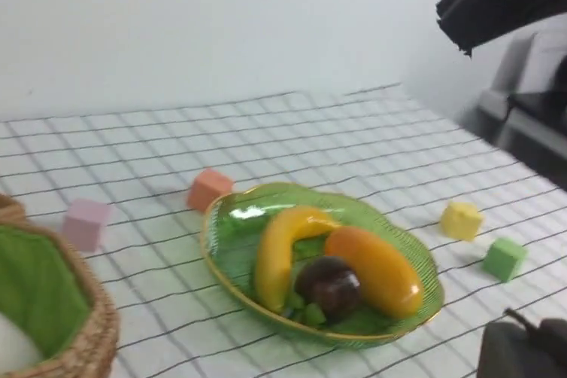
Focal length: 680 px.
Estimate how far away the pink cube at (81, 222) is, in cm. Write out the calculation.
Physical size ~ 3.6 cm
Edge pixels: (64, 216), (102, 230)
Size in the image = sqrt((102 - 64)**2 + (230 - 216)**2) = 40 px
Depth = focal length * physical size / size in the image = 680 * 3.6 / 40 = 61.2 cm
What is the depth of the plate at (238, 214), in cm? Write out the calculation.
Physical size ~ 24.3 cm
Edge pixels: (200, 238), (444, 294)
Size in the image = sqrt((444 - 200)**2 + (294 - 238)**2) = 250 px
Depth = focal length * physical size / size in the image = 680 * 24.3 / 250 = 66.1 cm
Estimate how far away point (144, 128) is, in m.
0.886
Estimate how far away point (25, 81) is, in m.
0.818
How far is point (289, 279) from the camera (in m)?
0.632
